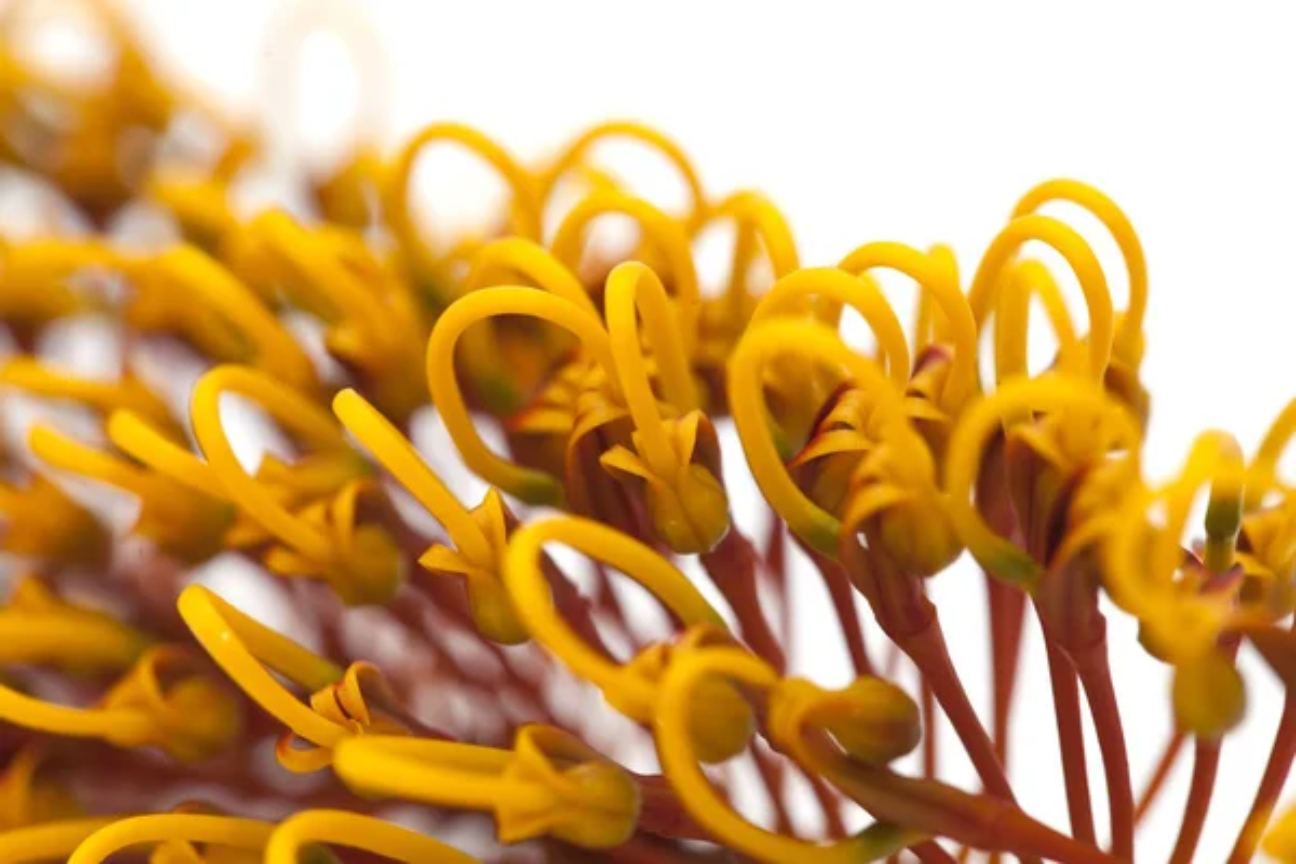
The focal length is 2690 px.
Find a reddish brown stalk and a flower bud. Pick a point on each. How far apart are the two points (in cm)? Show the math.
Reddish brown stalk: pixel (925, 653), depth: about 9.9 cm
Flower bud: pixel (849, 718), depth: about 9.6 cm
Offset in the image plane: about 0.4 cm
Depth offset = 9.9 - 9.6 = 0.3 cm
Distance = sqrt(offset in the image plane^2 + depth offset^2) = sqrt(0.4^2 + 0.3^2) = 0.5 cm
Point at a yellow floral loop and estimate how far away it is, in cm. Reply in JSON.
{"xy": [504, 783], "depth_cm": 9.4}
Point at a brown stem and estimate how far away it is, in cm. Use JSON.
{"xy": [1070, 741], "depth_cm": 10.0}
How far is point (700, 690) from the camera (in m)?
0.095
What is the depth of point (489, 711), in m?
0.119
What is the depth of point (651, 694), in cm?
9.4
